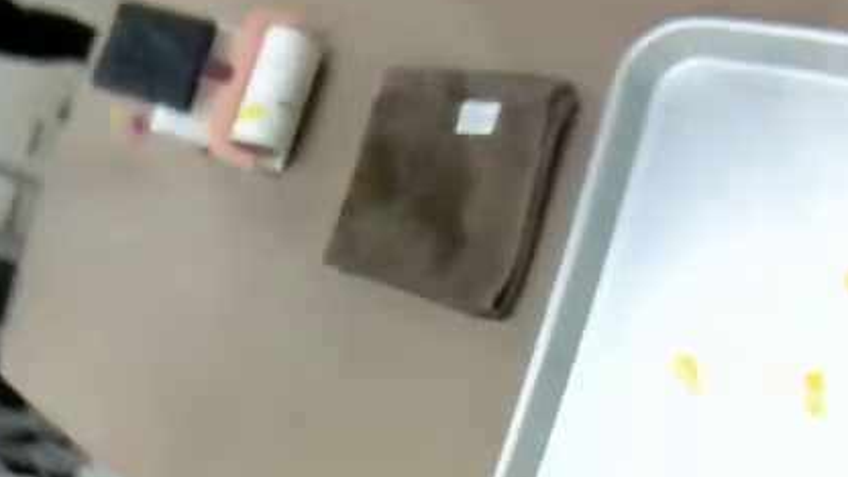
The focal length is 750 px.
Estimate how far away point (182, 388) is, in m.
0.651
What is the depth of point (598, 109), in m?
0.461
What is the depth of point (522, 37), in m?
0.506
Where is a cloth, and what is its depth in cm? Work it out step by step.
Pixel: (451, 186)
Edges: (416, 296), (489, 71)
Span in pixels = sqrt((489 - 416)^2 + (296 - 71)^2) = 237 px
Real span ≈ 16.7 cm
Distance = focal length * real span / span in pixels = 750 * 16.7 / 237 = 52.8 cm
